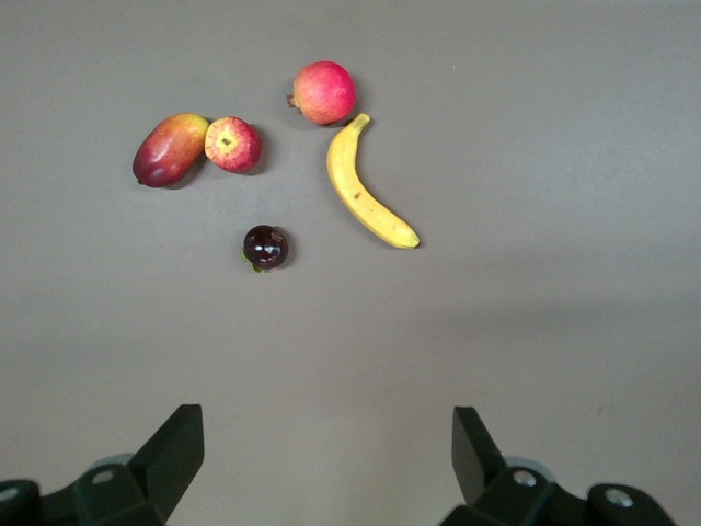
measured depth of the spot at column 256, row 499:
66.2 centimeters
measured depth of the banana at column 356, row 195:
55.8 centimeters
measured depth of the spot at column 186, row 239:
61.5 centimeters
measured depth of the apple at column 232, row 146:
53.3 centimeters
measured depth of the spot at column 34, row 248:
62.7 centimeters
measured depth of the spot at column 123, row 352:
64.2 centimeters
